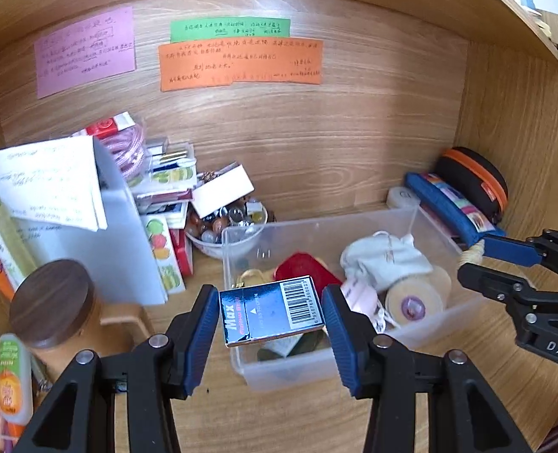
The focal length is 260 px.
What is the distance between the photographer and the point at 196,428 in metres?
0.169

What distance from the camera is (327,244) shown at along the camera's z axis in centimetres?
32.0

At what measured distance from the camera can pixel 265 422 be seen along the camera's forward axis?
0.181 meters

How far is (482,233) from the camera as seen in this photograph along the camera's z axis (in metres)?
0.315

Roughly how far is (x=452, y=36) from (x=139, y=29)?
50.3 cm

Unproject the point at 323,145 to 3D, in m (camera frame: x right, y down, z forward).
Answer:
(0.068, -0.122, 0.377)

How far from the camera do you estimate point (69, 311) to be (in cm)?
13.1

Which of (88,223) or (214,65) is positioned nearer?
(88,223)

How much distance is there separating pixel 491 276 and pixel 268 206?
327mm

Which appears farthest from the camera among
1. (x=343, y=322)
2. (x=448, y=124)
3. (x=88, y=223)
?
(x=448, y=124)

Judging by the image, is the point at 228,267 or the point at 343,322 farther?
the point at 228,267

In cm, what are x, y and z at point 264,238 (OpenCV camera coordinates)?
(-1.7, 1.4, 30.0)

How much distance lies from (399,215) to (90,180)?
33.7 centimetres

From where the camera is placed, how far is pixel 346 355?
78 mm

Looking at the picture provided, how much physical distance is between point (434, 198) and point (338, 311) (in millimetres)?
387

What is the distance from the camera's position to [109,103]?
24.9cm

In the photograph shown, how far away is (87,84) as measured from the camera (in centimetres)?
22.2

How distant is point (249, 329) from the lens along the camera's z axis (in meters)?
0.109

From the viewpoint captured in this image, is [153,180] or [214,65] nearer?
[153,180]

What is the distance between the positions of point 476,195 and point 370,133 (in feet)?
0.696

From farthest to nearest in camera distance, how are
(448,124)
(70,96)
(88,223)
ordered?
1. (448,124)
2. (70,96)
3. (88,223)

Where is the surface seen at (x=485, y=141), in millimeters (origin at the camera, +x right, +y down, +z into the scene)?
(387, -157, 356)

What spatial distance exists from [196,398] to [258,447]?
74 millimetres
